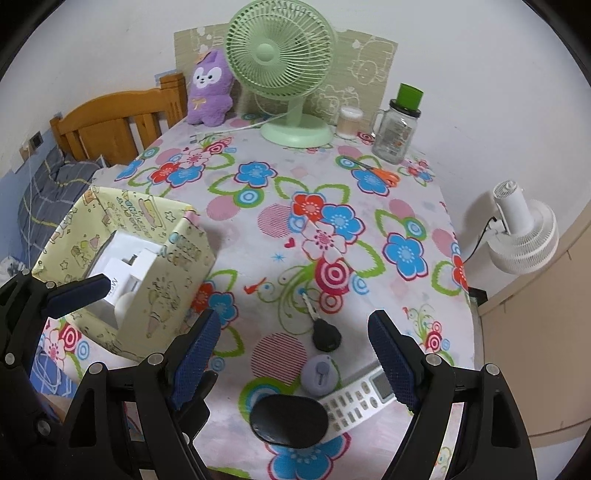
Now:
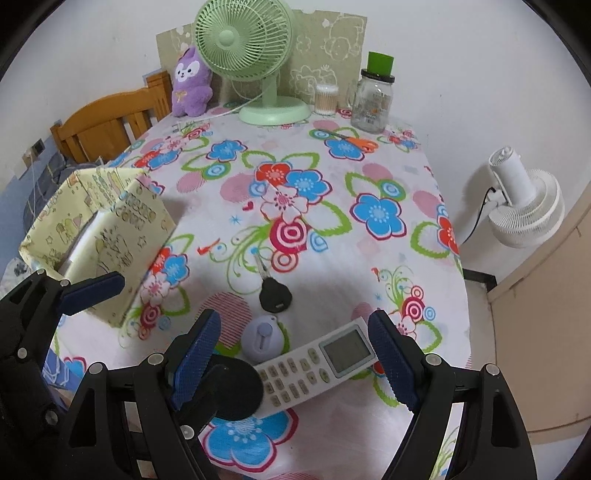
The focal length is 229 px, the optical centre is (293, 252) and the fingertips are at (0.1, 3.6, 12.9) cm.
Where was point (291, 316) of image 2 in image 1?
[341, 353]
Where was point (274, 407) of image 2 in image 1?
[336, 431]
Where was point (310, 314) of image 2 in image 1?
[357, 350]
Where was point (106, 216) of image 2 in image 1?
[158, 263]
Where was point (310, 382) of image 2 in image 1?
[363, 409]
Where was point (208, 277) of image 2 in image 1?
[258, 317]
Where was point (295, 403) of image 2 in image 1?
[351, 426]
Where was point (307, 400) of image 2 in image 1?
[361, 423]
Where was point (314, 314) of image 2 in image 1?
[360, 350]
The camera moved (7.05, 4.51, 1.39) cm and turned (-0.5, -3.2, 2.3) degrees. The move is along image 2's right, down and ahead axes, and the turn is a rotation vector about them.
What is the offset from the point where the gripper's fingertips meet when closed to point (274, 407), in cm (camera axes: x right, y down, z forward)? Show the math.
Match in image 1: (336, 431)
Lens distortion: too large to triangulate
Depth by eye ~ 14.8 cm
Right of the camera ~ -1.5 cm
Down from the camera ~ 12.0 cm
From the fingertips = (right, down, depth) - fingertips = (-1.5, 12.0, 14.8) - (0.1, 3.6, 12.9) = (-1.6, 8.4, 1.9) cm
Between the fingers? no
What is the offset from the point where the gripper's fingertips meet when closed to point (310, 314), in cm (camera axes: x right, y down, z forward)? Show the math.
Match in image 1: (357, 350)
Lens distortion: too large to triangulate
Depth by eye ~ 21.2 cm
Right of the camera = (x - centre x) * depth / focal length = (310 - 293) * 21.2 / 229 = 1.6 cm
Down from the camera = (y - centre y) * depth / focal length = (314 - 252) * 21.2 / 229 = 5.7 cm
From the fingertips = (right, down, depth) - fingertips = (1.6, 5.7, 21.2) - (0.1, 3.6, 12.9) = (1.5, 2.1, 8.3) cm
Between the fingers? no
